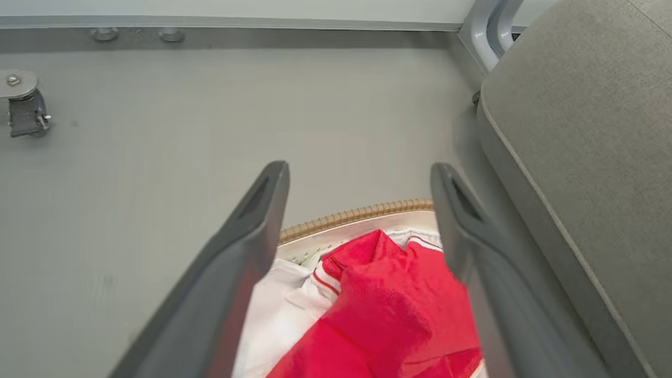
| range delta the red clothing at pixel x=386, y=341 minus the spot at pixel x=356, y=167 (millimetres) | -227 |
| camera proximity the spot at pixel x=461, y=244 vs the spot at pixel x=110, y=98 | spot at pixel x=461, y=244 |
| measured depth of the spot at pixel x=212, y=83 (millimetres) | 568 |
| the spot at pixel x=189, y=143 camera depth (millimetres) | 506 |
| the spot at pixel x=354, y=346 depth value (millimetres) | 357 |
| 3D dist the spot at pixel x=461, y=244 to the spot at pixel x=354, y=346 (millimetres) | 309 |
